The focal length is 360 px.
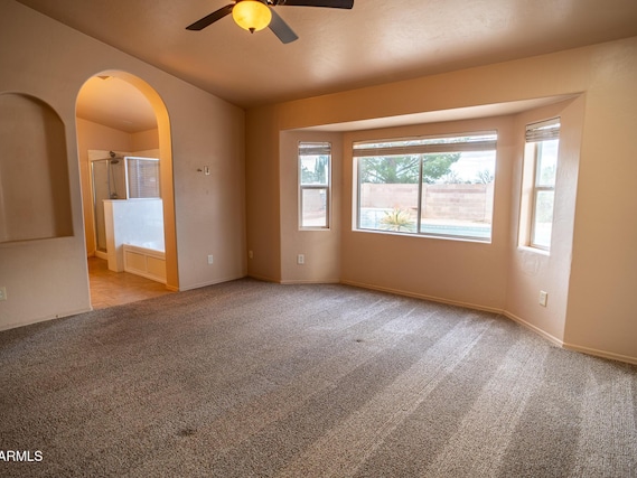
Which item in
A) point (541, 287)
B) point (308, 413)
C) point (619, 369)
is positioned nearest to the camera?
point (308, 413)

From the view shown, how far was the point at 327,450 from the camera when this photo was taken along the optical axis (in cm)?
190

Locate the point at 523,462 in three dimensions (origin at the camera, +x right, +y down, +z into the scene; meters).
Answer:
(1.04, 1.14, 1.81)

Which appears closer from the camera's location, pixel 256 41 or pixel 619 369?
pixel 619 369

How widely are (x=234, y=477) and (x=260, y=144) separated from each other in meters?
4.37

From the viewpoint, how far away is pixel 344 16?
2868 mm

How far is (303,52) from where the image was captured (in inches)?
138

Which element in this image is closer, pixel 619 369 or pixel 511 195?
pixel 619 369

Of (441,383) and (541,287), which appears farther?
(541,287)

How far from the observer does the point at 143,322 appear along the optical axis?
371 cm

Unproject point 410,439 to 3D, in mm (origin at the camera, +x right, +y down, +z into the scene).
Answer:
(508, 1109, 1980)

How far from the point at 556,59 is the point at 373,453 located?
329cm

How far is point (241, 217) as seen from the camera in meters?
5.55

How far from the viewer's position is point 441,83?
3.60 m

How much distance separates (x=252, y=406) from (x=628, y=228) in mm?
3107

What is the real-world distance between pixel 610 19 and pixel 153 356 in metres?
4.23

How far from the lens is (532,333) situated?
11.3 feet

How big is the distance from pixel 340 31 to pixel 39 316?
403cm

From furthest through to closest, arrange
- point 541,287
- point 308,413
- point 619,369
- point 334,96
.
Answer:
point 334,96, point 541,287, point 619,369, point 308,413

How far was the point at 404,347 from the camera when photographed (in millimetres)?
3108

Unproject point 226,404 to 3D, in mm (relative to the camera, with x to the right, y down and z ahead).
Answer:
(-589, 1062, 2300)

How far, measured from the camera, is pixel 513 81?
3.18m

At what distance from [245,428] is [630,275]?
308cm
